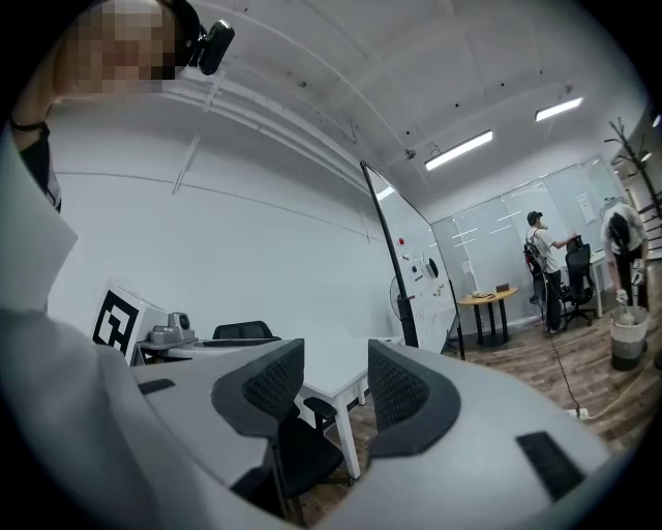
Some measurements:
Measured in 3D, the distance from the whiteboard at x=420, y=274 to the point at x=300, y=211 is 4.9 ft.
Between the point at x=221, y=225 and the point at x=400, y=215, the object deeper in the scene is the point at x=221, y=225.
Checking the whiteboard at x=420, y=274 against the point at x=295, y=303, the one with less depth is the whiteboard at x=420, y=274.
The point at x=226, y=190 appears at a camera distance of 3.8 ft.
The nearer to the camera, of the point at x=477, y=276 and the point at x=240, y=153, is the point at x=240, y=153.
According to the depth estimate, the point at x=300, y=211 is 5.7 ft from the camera.
